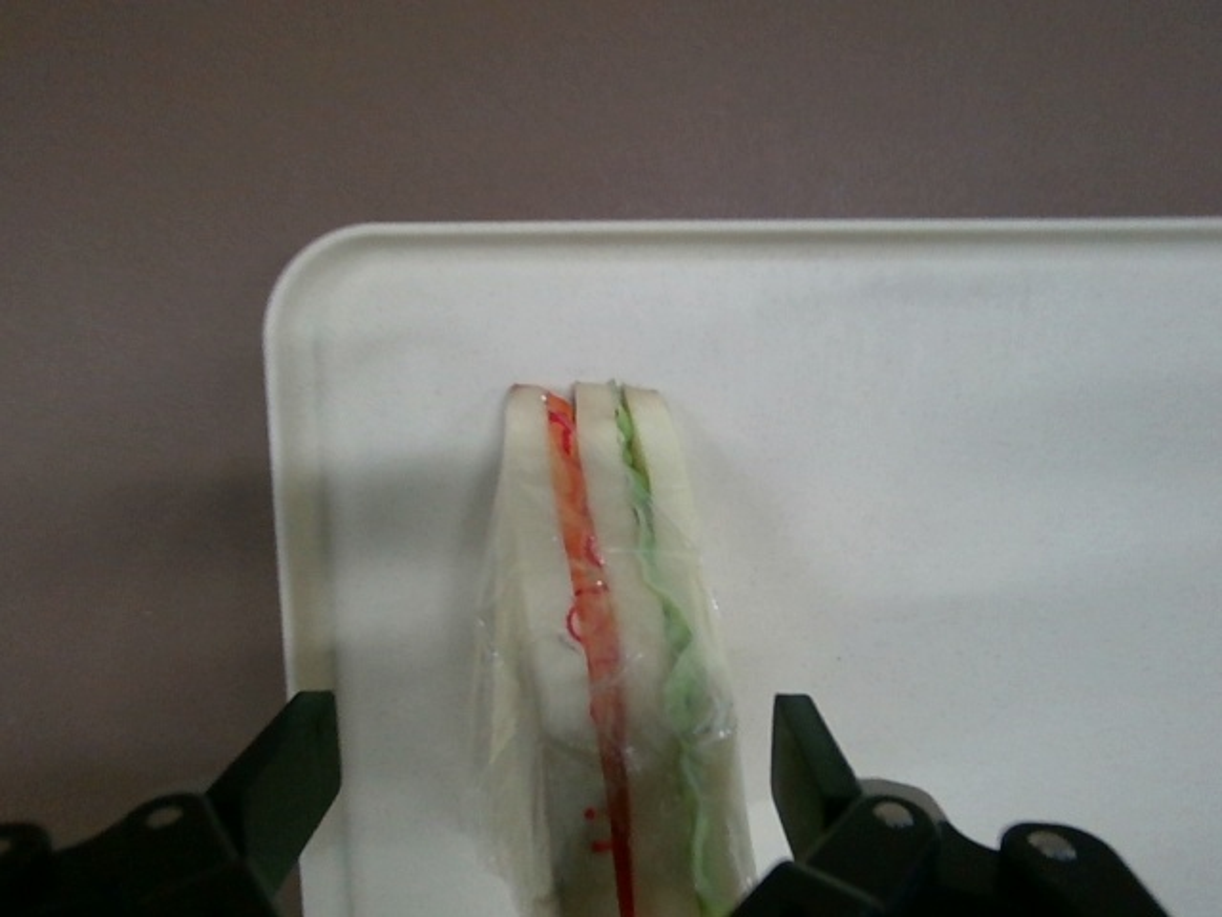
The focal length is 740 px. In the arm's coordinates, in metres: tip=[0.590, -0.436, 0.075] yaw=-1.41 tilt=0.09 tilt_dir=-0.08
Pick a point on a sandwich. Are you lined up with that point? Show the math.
Sandwich: pixel (610, 671)
Where the gripper would land: (561, 705)
Error right in the image: about 0.011 m
Error up in the image: about 0.006 m
Image right, in the arm's axes = (cos(yaw), sin(yaw)) = (cos(-1.41), sin(-1.41)) = (0.160, -0.987)
Image up, in the arm's axes = (-sin(yaw), cos(yaw)) = (0.987, 0.160)
Move = error right * image right + error up * image up = 0.011 * (0.160, -0.987) + 0.006 * (0.987, 0.160) = (0.008, -0.010) m
Target = tip + move = (0.590, -0.436) + (0.008, -0.010) = (0.598, -0.446) m
Distance to move = sqrt(0.008^2 + (-0.010)^2) = 0.013 m
Lined up (within 0.02 m)? 0.013 < 0.02, so yes
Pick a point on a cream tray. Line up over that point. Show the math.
Cream tray: pixel (955, 478)
Where the gripper would land: (561, 705)
Error right in the image: about 0.123 m
Error up in the image: about 0.042 m
Image right, in the arm's axes = (cos(yaw), sin(yaw)) = (cos(-1.41), sin(-1.41)) = (0.160, -0.987)
Image up, in the arm's axes = (-sin(yaw), cos(yaw)) = (0.987, 0.160)
Move = error right * image right + error up * image up = 0.123 * (0.160, -0.987) + 0.042 * (0.987, 0.160) = (0.061, -0.115) m
Target = tip + move = (0.590, -0.436) + (0.061, -0.115) = (0.651, -0.551) m
Distance to move = sqrt(0.061^2 + (-0.115)^2) = 0.130 m
Lined up already (within 0.02 m)? 0.130 >= 0.02, so no
